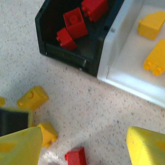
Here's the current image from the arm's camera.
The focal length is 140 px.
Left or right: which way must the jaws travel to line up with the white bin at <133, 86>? right
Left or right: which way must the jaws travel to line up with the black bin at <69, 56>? left
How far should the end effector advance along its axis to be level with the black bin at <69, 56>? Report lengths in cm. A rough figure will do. about 15 cm
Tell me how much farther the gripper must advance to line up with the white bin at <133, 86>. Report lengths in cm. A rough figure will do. about 10 cm
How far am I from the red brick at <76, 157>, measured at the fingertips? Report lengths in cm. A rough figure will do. about 13 cm
